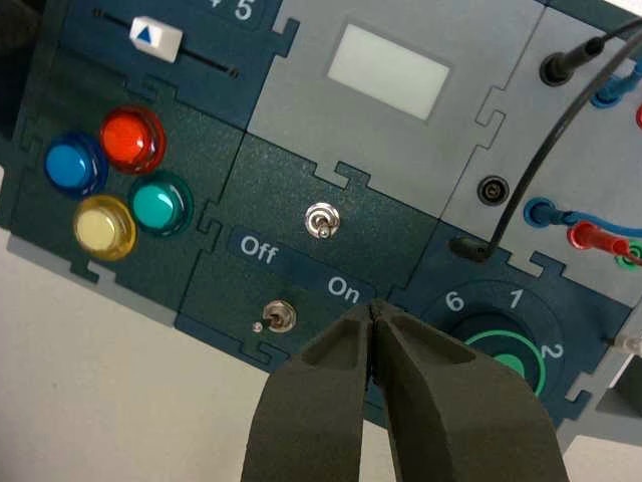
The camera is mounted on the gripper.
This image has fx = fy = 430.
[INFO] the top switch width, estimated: 17 mm
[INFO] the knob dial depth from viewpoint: 187 mm
